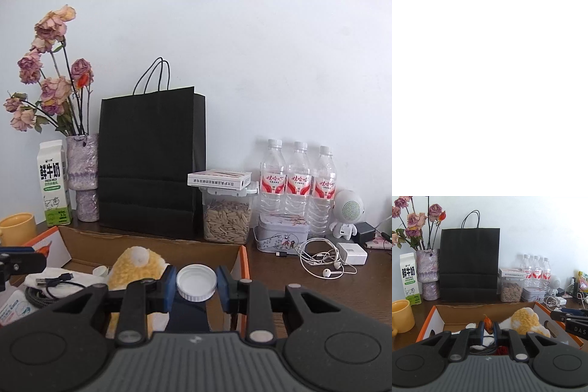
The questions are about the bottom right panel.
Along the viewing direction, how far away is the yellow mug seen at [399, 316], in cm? 24.0 centimetres
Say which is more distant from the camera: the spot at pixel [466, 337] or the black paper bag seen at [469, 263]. the black paper bag seen at [469, 263]
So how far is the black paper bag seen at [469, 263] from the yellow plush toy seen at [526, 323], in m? 0.343 metres
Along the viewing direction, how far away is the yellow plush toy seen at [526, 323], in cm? 20.5 centimetres
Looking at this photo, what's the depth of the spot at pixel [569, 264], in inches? 23.9 inches
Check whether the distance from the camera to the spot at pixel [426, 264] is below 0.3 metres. no
